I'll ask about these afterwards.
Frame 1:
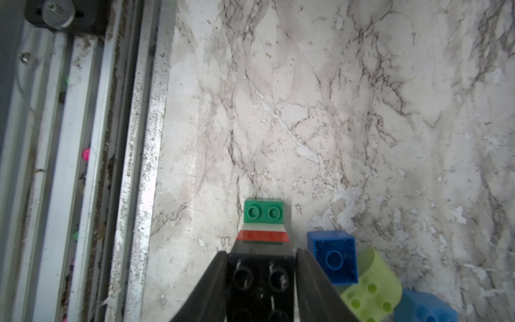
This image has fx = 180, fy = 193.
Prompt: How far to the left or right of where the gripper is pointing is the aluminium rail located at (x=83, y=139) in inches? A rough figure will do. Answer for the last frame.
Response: 7 inches left.

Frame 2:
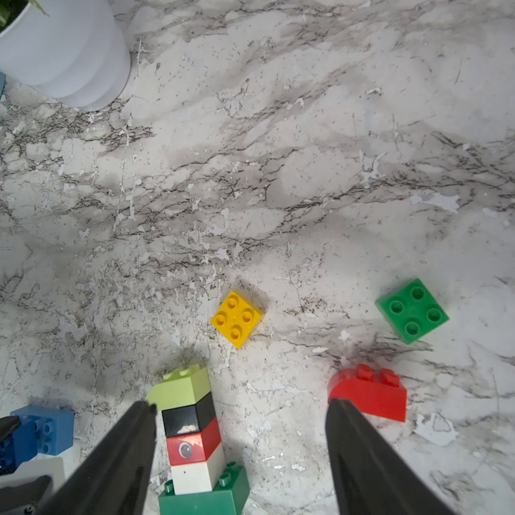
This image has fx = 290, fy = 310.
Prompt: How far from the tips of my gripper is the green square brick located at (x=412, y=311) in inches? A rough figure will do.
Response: 6 inches.

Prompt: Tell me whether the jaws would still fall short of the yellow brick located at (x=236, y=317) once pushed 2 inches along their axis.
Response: Yes.

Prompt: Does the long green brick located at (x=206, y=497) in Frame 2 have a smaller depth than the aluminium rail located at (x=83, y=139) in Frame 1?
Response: No.

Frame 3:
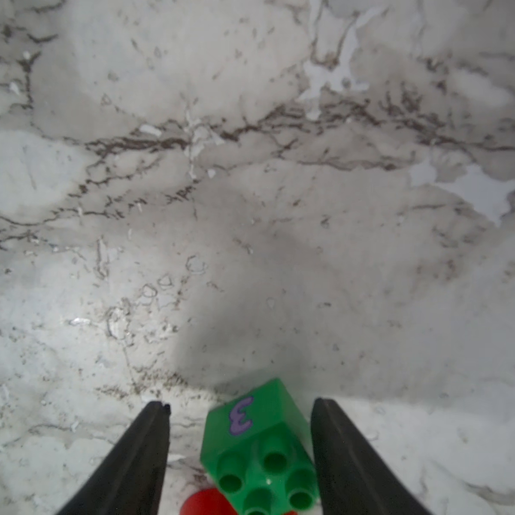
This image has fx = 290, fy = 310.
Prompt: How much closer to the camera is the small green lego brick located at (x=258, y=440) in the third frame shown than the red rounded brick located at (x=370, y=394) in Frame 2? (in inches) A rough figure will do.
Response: 4 inches.

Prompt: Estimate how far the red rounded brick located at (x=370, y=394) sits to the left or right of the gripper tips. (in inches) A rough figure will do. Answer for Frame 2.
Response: 4 inches right.

